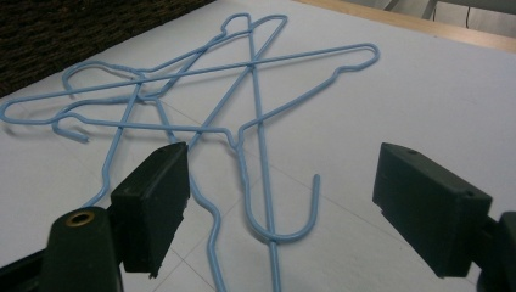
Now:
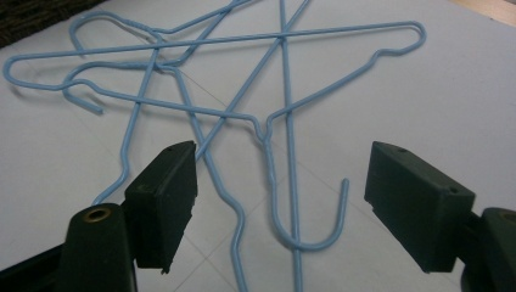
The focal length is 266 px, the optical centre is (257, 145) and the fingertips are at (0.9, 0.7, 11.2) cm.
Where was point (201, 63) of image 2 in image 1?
[179, 94]
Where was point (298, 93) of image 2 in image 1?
[268, 107]
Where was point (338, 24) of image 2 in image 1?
[302, 51]
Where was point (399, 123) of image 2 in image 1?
[364, 125]
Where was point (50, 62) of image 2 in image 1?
[42, 104]
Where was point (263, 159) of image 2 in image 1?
[237, 166]
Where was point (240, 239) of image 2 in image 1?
[216, 238]
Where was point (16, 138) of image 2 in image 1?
[4, 169]
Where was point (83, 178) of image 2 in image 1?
[65, 197]
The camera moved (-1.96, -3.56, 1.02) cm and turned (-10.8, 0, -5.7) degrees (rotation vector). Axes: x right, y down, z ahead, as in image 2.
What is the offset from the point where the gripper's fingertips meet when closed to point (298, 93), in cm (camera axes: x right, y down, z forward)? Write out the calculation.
Same point in image 1: (268, 107)
Lens distortion: small
With the camera's turn undone = (268, 107) rotated by (10.8, 0, 5.7) degrees = (275, 55)
Parallax in y = 55 - 93 = -38 px
Pixels from centre = 55 - 145 = -90 px
Depth = (focal length · move down - pixels from centre · move ahead) / parallax = (266 · (-3.56) - (-90) · 1.02) / (-38) = (-946.96 - (-91.8)) / (-38) = -855.16 / (-38) = 22.5 cm
Right of the camera = (x - centre x) · depth / focal length = (298 - 257) · 22.5 / 266 = 3.5 cm
Down from the camera = (y - centre y) · depth / focal length = (93 - 145) · 22.5 / 266 = -4.4 cm
From the fingertips = (right, down, depth) - fingertips = (3.5, -4.4, 22.5) - (0.9, 0.7, 11.2) = (2.6, -5.1, 11.3) cm
Between the fingers? no
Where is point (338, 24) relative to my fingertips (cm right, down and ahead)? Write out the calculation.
Same point in image 1: (302, 51)
Lens distortion: small
With the camera's turn undone = (302, 51) rotated by (10.8, 0, 5.7) degrees = (319, -4)
Parallax in y = -4 - 24 = -28 px
Pixels from centre = -4 - 145 = -149 px
Depth = (focal length · move down - pixels from centre · move ahead) / parallax = (266 · (-3.56) - (-149) · 1.02) / (-28) = (-946.96 - (-151.98)) / (-28) = -794.98 / (-28) = 28.4 cm
Right of the camera ≈ 8.8 cm
Down from the camera ≈ -13.0 cm
From the fingertips = (right, down, depth) - fingertips = (8.8, -13.0, 28.4) - (0.9, 0.7, 11.2) = (7.9, -13.7, 17.2) cm
Between the fingers? no
